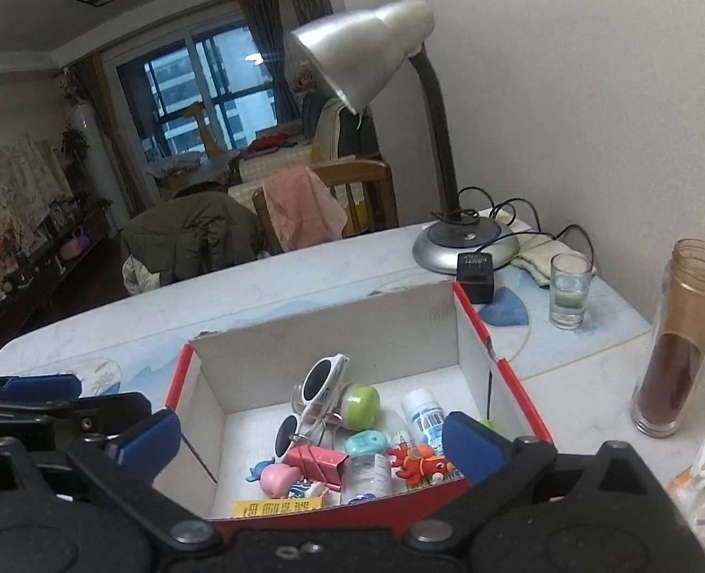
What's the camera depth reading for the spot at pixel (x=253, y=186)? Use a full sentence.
From the viewpoint of this photo, the spot at pixel (x=253, y=186) is 217 centimetres away.
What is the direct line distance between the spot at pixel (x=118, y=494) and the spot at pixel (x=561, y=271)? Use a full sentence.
Taking depth into account, the spot at pixel (x=118, y=494) and the spot at pixel (x=561, y=271) are 47 centimetres apart.
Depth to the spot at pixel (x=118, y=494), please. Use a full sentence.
The z-distance from the camera to the spot at pixel (x=118, y=494) is 6 centimetres.
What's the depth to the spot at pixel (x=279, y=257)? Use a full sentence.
Relative to the camera, the spot at pixel (x=279, y=257) sits at a depth of 79 centimetres.
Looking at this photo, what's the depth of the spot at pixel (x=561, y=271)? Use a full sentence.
The camera depth at the spot at pixel (x=561, y=271) is 43 centimetres.
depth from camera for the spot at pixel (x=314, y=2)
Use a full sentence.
The distance from the camera to the spot at pixel (x=314, y=2) is 248 centimetres.
